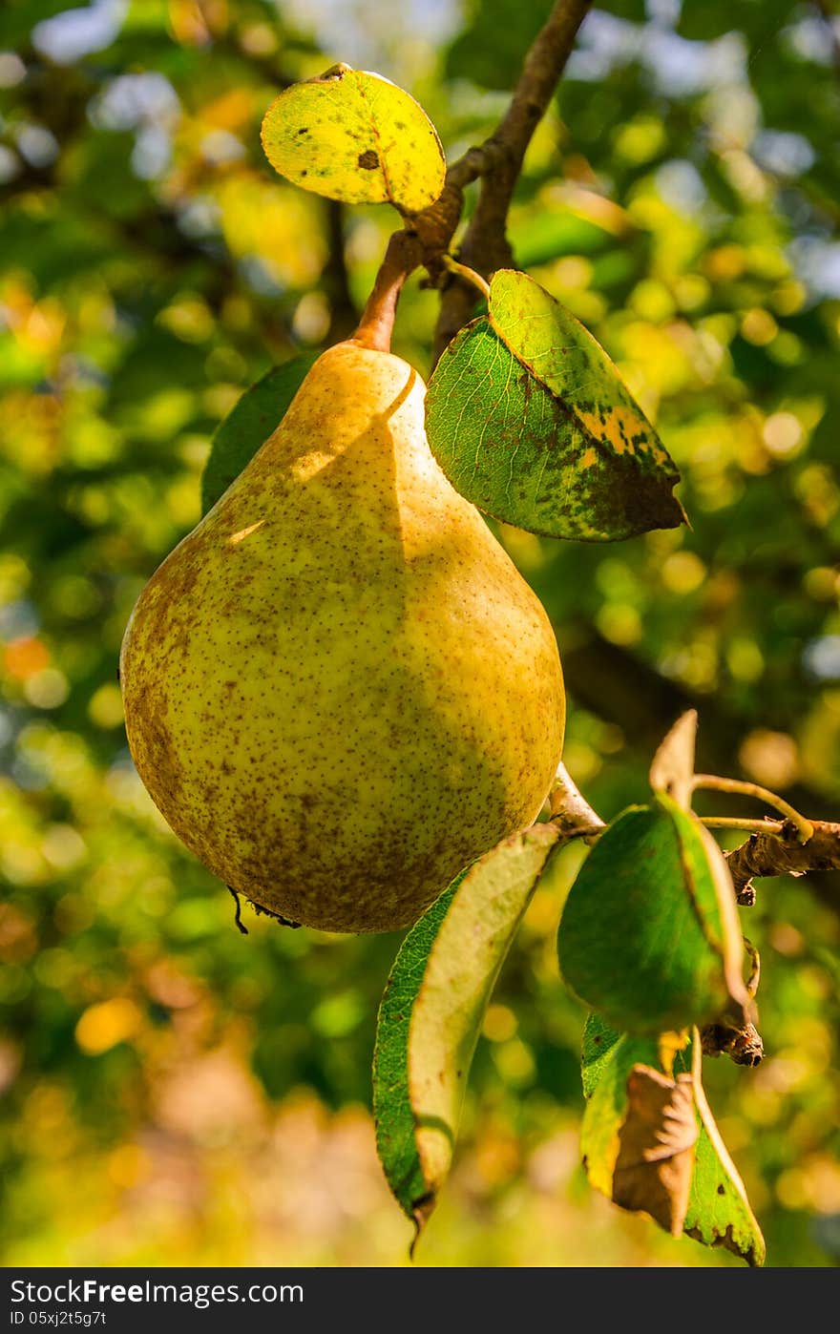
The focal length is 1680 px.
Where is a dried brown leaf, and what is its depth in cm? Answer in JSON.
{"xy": [658, 1147], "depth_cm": 26.0}
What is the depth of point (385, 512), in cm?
30.6
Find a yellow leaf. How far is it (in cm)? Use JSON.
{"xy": [355, 140], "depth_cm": 30.6}
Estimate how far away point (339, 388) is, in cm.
33.2
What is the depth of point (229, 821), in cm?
29.7
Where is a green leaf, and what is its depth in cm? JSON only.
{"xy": [446, 1015], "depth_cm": 25.7}
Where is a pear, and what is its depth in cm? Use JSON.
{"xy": [345, 669], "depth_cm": 28.5}
